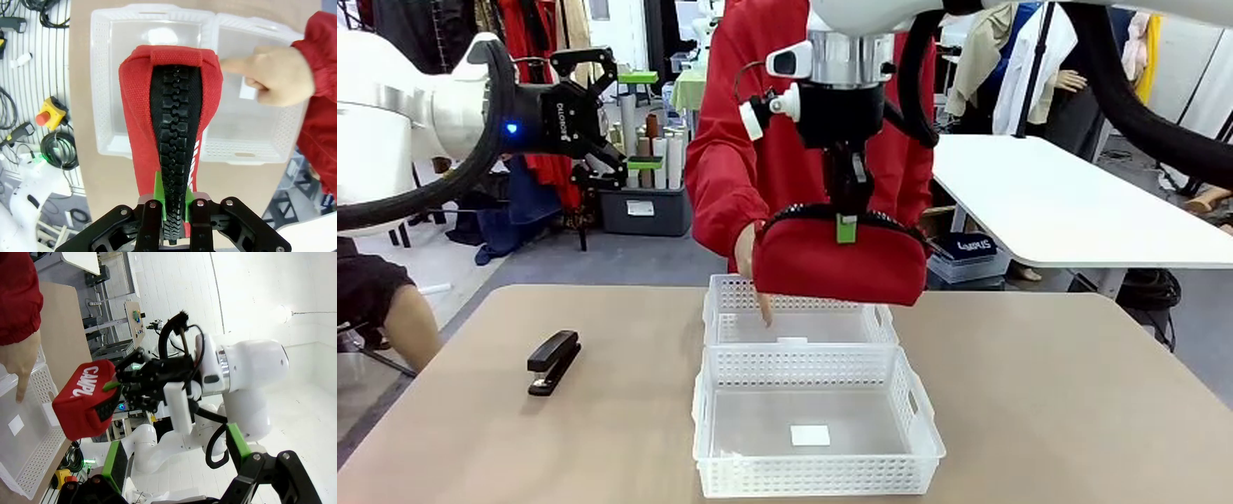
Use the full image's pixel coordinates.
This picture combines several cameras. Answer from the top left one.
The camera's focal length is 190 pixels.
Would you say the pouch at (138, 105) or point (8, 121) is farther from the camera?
point (8, 121)
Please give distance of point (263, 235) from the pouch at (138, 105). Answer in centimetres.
9.2 cm
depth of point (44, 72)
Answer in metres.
0.509 m
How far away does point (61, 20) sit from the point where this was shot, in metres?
0.442 m
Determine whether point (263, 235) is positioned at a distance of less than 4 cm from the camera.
no
